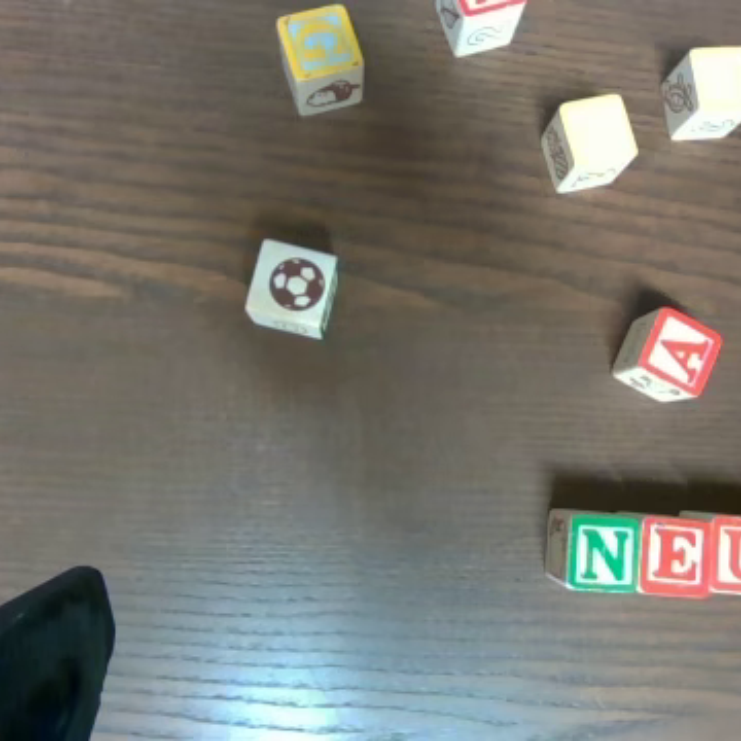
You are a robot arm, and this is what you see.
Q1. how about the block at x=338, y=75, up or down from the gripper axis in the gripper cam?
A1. up

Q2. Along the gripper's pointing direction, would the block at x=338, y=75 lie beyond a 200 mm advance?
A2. yes

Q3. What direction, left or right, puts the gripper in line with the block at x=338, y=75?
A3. left

